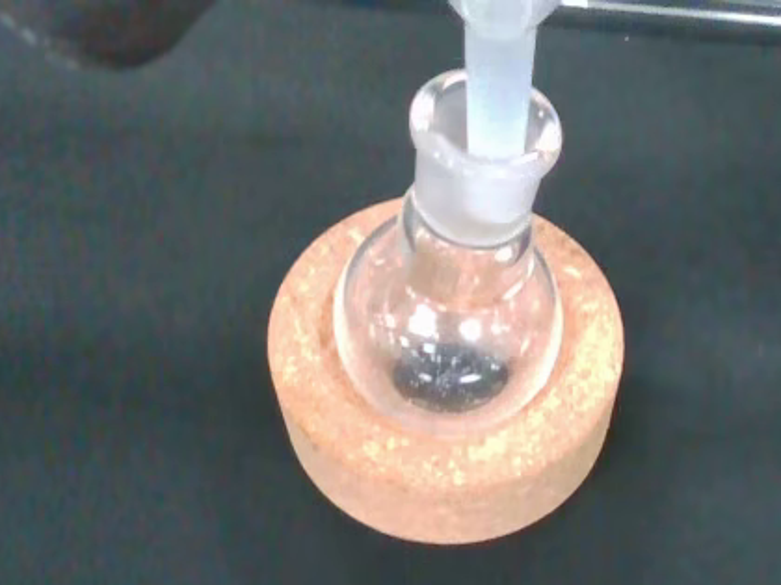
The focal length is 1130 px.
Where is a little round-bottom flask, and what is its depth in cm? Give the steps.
Position in the image: (449, 311)
Edges: (356, 254), (540, 254)
Span in pixels = 540 - 356 = 184 px
Physical span ≈ 3.9 cm
Depth = focal length · physical span / span in pixels = 1130 · 3.9 / 184 = 24.0 cm
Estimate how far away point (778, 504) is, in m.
0.270
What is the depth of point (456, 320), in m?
0.236
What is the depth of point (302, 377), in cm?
24.4
